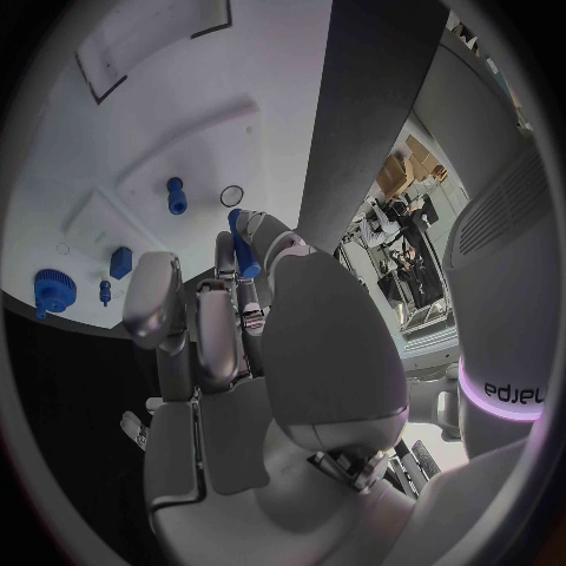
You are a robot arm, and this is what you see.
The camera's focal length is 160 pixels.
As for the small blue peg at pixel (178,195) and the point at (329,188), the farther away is the point at (329,188).
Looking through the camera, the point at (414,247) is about 1956 millimeters away.
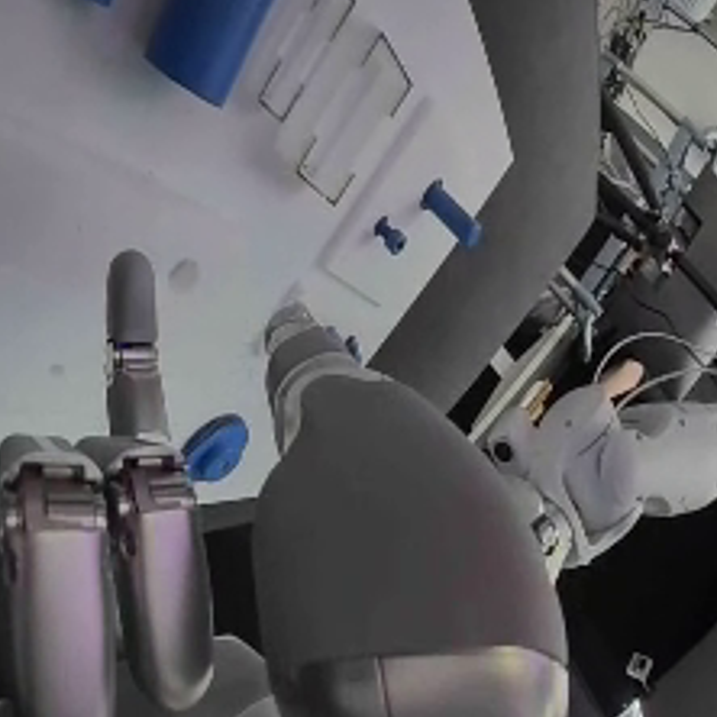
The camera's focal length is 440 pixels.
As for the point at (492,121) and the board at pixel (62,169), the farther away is the point at (492,121).
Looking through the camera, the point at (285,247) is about 252 millimeters away.
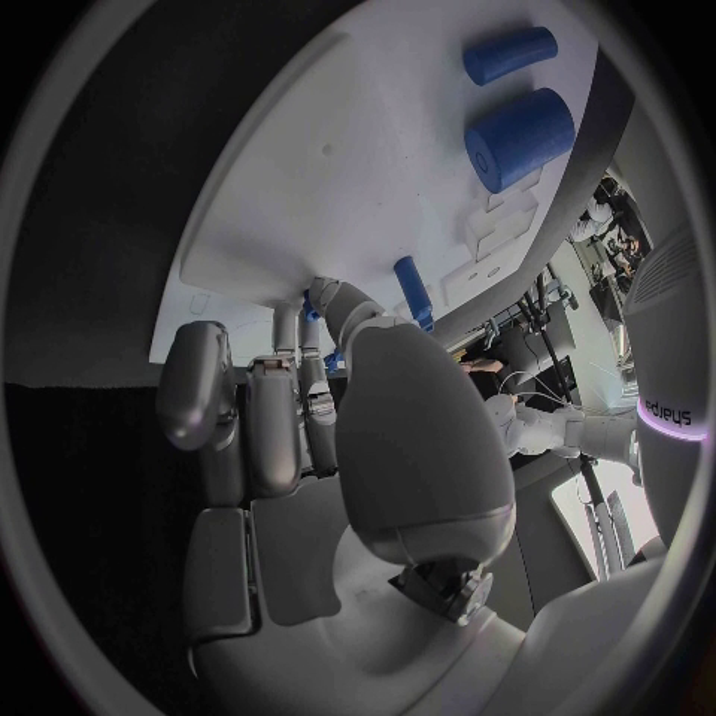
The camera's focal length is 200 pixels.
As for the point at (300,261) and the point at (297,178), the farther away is the point at (300,261).
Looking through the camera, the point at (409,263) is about 135 millimeters away.
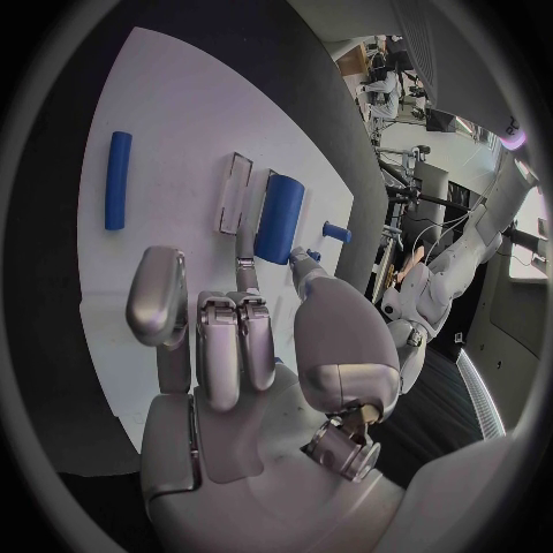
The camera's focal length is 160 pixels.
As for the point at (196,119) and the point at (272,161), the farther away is the point at (272,161).
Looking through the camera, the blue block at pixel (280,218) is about 124 millimeters away.
